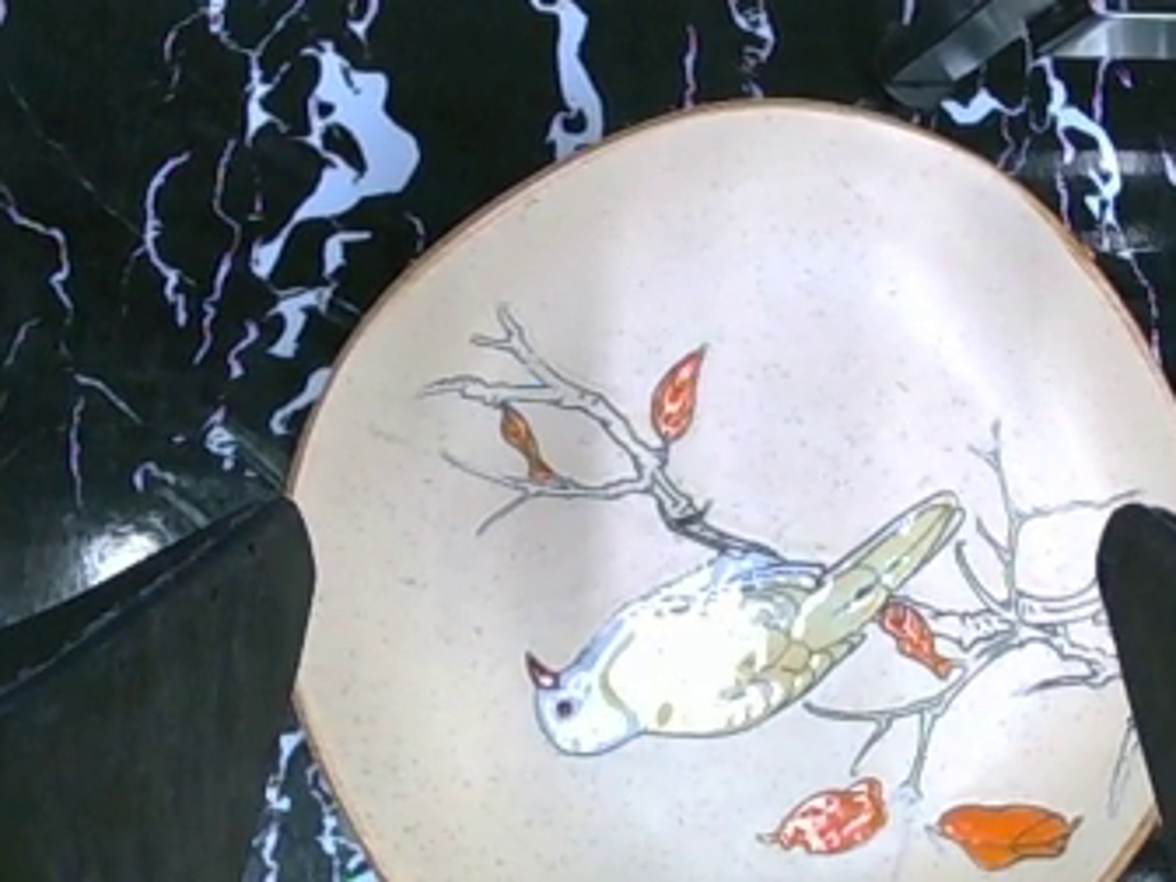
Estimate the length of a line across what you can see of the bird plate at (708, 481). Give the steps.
Actual span ≈ 19.4 cm
Opposite edges: (341, 796), (1165, 385)
Span in the image = √((1165 − 341)² + (796 − 385)²) = 921 px
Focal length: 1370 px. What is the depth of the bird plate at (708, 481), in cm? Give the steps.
Depth = focal length × actual span ÷ span in the image = 1370 × 19.4 ÷ 921 = 28.9 cm
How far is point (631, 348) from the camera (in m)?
0.293
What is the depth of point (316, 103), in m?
0.329
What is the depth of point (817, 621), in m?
0.304
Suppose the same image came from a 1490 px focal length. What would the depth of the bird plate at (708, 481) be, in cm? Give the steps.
Depth = focal length × actual span ÷ span in the image = 1490 × 19.4 ÷ 921 = 31.4 cm
